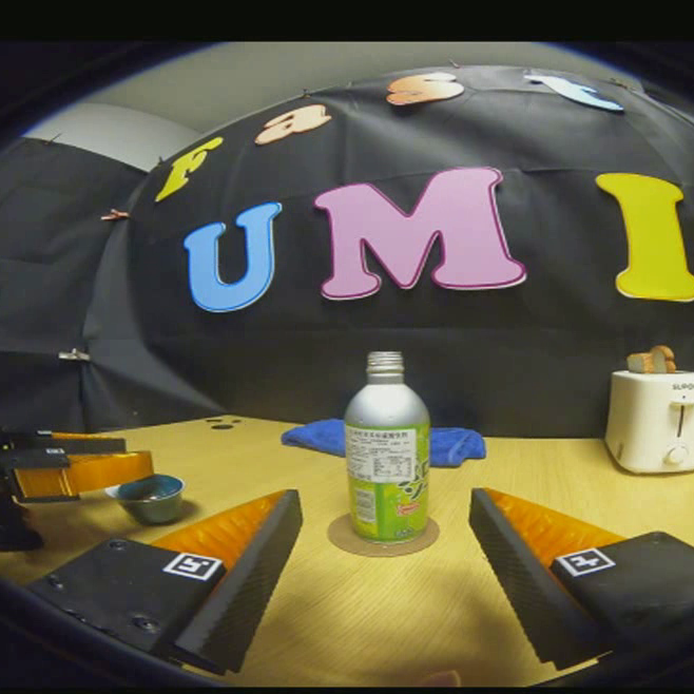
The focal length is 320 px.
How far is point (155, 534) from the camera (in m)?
0.197
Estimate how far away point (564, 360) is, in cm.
46.2
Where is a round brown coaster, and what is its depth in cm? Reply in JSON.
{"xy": [344, 537], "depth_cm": 23.8}
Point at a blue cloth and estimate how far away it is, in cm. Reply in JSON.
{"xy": [457, 442], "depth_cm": 45.5}
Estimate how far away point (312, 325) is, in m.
0.590
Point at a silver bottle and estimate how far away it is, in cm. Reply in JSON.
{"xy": [386, 419], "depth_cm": 21.3}
